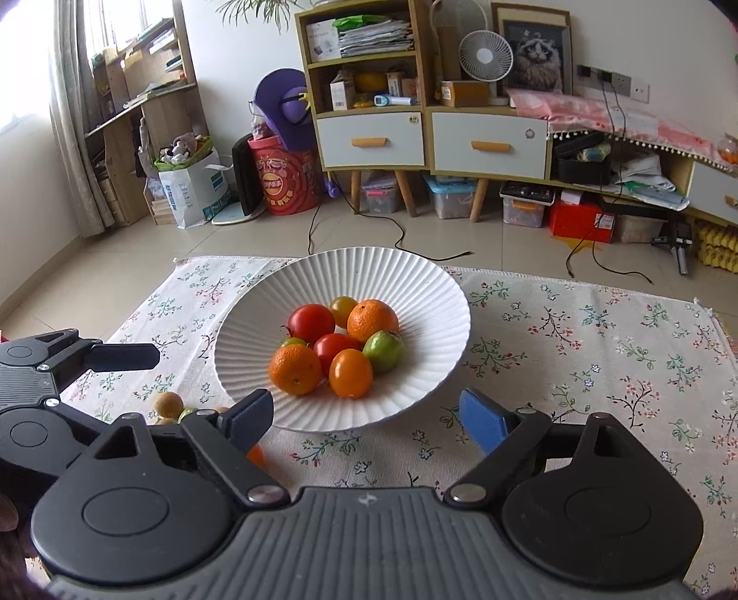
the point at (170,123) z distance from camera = 131.4 cm
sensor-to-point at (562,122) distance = 75.4 cm
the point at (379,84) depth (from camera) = 99.7 cm
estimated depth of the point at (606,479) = 5.1 cm
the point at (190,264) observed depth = 47.3 cm
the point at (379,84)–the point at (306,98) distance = 26.0 cm
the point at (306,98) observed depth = 102.2 cm
